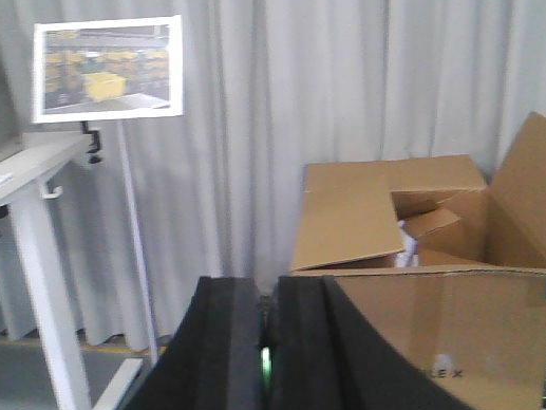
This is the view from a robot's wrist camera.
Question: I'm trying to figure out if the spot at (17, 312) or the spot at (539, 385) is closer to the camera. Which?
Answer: The spot at (539, 385), it seems.

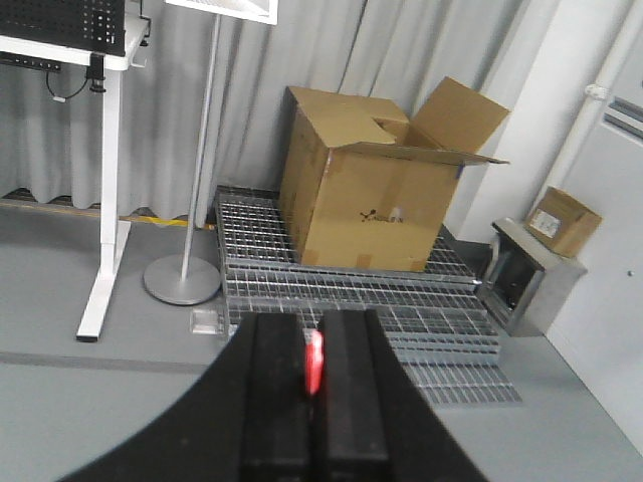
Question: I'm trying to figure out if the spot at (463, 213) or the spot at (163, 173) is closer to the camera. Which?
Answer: The spot at (163, 173), it seems.

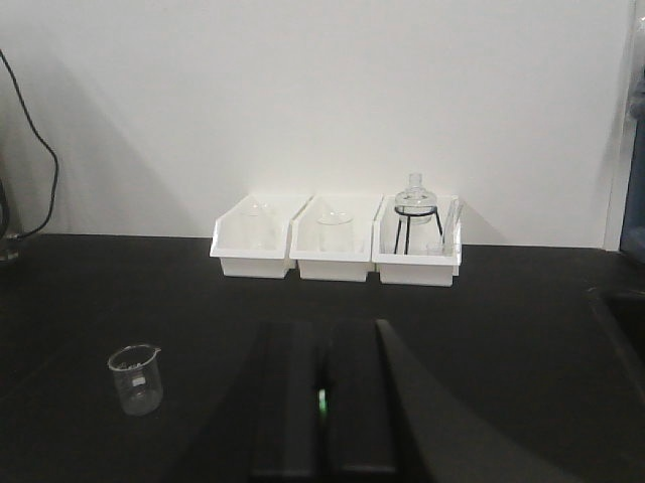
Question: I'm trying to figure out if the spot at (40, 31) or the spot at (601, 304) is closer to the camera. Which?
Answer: The spot at (601, 304), it seems.

